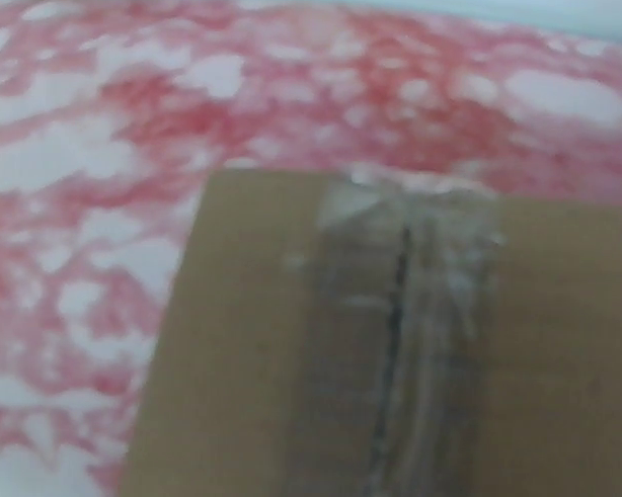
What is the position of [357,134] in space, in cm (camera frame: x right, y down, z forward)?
(2.9, -7.2, 41.9)

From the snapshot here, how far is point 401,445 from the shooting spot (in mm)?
159

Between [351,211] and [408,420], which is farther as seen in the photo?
[351,211]

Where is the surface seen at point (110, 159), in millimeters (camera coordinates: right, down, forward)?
(-136, -60, 441)

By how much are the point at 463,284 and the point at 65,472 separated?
0.267m

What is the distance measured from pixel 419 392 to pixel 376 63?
32.5 centimetres

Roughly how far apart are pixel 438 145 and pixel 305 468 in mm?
282

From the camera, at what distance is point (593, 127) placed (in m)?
0.396

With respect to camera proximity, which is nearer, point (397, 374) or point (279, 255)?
point (397, 374)

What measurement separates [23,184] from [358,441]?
0.366m

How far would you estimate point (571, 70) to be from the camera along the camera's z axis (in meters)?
0.420

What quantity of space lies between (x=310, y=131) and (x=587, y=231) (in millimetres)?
268

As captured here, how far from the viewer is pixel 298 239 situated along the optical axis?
0.191 meters

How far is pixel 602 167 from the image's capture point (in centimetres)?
38.1

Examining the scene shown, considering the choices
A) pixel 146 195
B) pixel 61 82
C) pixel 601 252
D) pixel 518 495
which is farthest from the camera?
pixel 61 82

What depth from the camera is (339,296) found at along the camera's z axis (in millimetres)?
181

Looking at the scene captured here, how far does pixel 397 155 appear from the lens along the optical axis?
1.336ft

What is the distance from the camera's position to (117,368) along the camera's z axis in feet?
1.205

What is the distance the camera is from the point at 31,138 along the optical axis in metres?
0.465

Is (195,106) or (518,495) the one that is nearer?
(518,495)

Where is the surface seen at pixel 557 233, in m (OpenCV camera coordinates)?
(0.068, -0.004, 0.179)

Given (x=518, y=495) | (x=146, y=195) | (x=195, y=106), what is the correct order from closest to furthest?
(x=518, y=495)
(x=146, y=195)
(x=195, y=106)

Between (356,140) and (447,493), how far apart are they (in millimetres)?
294
